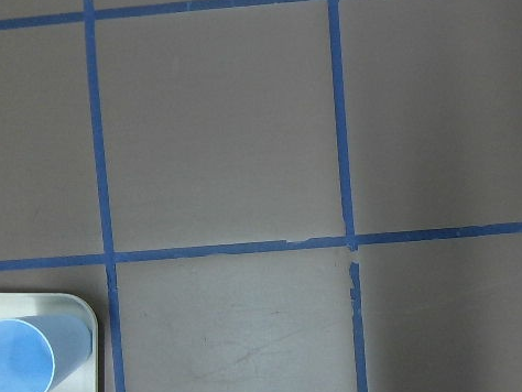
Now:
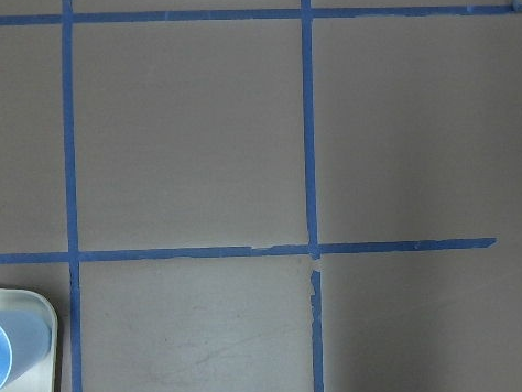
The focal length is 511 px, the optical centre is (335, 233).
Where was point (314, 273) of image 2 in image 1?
[352, 265]
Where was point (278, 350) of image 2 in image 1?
[318, 346]
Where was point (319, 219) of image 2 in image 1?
[355, 209]
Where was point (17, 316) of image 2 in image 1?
[57, 320]
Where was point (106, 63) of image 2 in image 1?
[130, 59]
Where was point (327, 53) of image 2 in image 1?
[356, 34]
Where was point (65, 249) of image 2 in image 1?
[101, 251]
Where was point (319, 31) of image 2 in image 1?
[347, 11]
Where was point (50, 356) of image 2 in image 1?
[92, 358]
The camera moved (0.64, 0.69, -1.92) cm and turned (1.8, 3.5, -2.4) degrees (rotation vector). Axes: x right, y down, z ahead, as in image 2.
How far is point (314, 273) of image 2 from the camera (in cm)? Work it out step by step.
Match in image 1: (352, 265)
Lens distortion: small
With the camera's turn undone = (352, 265) rotated by (-1.8, -3.5, 2.4) degrees = (319, 281)
Disparity in y = 281 - 273 = 8 px, too small to triangulate
Depth by eye ≈ 51.9 cm
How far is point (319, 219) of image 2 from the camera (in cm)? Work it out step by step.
Match in image 1: (355, 209)
Lens distortion: small
With the camera's turn undone = (355, 209) rotated by (-1.8, -3.5, 2.4) degrees = (324, 225)
Disparity in y = 225 - 219 = 6 px, too small to triangulate
Depth by eye ≈ 51.9 cm
